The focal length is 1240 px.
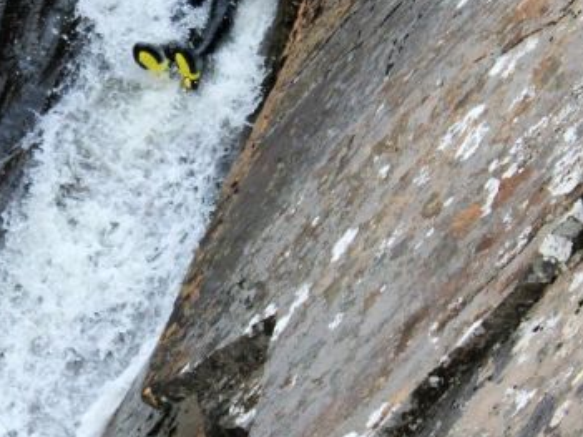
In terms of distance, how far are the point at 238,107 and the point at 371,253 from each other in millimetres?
5090

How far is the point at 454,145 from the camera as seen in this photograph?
18.8 ft

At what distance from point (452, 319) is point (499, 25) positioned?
1757mm

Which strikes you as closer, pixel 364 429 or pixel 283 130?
pixel 364 429

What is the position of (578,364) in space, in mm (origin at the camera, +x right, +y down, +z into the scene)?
(905, 457, 4122)

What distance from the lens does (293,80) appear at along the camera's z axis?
30.2ft

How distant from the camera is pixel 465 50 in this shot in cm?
622

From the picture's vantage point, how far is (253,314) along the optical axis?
272 inches

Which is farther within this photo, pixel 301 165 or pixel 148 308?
pixel 148 308

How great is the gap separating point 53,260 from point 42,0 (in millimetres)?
2593

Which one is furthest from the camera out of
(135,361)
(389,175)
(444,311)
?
(135,361)

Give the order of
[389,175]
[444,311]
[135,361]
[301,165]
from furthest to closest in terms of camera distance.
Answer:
[135,361] > [301,165] > [389,175] > [444,311]

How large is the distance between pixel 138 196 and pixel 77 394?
1.79 metres

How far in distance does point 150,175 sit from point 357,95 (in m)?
3.73

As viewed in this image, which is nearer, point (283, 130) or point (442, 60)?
point (442, 60)

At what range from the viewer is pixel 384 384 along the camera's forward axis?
16.8 ft

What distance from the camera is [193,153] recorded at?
10.8 m

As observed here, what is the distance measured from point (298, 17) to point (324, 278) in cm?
452

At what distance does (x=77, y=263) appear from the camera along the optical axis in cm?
1053

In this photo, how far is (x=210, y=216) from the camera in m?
10.1

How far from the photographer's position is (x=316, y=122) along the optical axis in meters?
7.91

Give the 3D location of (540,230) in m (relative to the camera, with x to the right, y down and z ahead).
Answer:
(0.91, 0.04, 4.68)

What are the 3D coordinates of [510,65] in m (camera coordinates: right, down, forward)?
(0.98, -0.69, 5.65)
